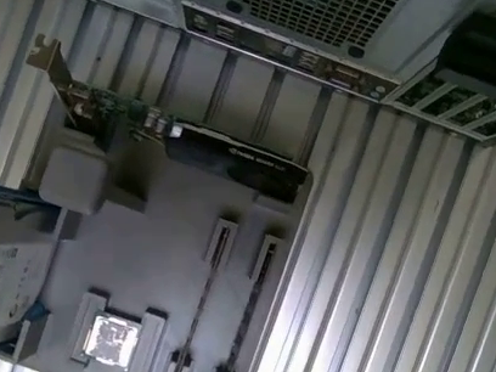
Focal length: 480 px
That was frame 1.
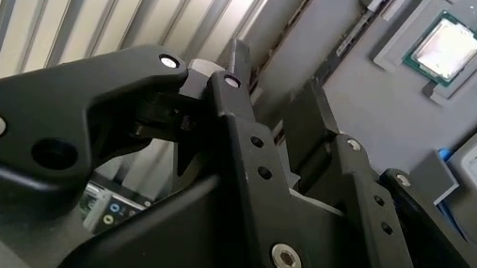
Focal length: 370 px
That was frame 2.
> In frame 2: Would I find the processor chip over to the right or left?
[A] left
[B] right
B
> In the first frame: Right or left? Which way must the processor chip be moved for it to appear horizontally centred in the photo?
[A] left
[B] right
B
